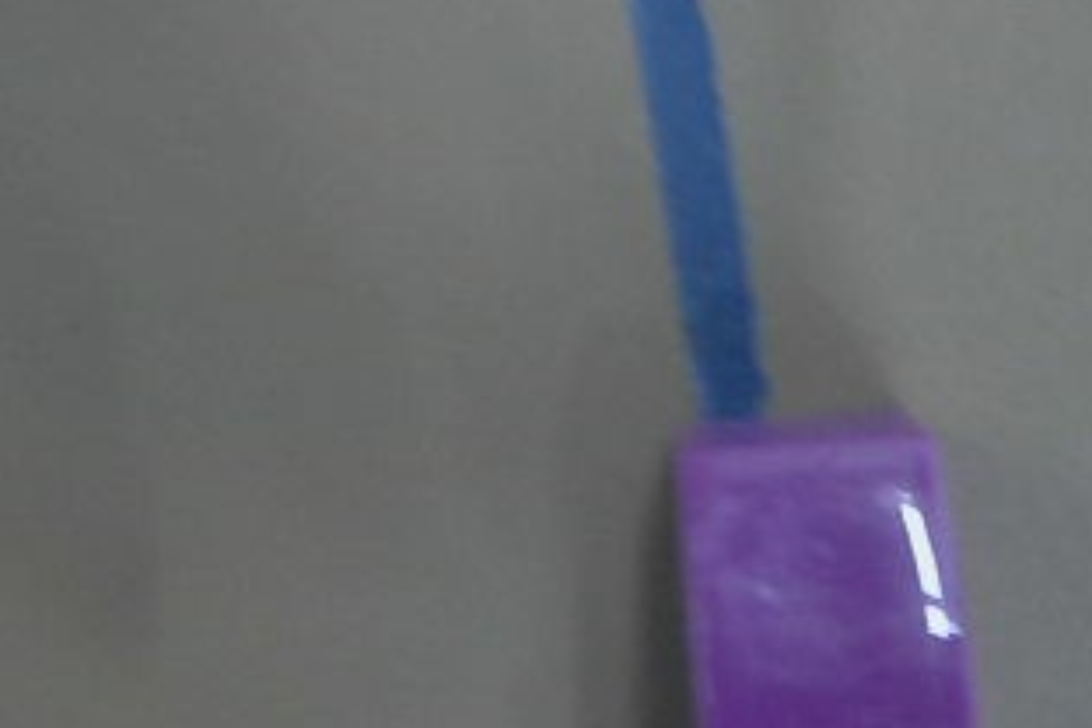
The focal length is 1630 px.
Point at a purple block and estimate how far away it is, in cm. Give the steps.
Location: (820, 554)
Opposite edges: (696, 720), (975, 693)
Span in pixels = sqrt((975 - 696)^2 + (720 - 693)^2) = 280 px
Actual span: about 3.1 cm
Distance = focal length * actual span / span in pixels = 1630 * 3.1 / 280 = 18.0 cm
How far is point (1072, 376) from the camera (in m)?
0.208
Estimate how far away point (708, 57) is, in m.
0.208
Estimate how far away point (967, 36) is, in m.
0.208
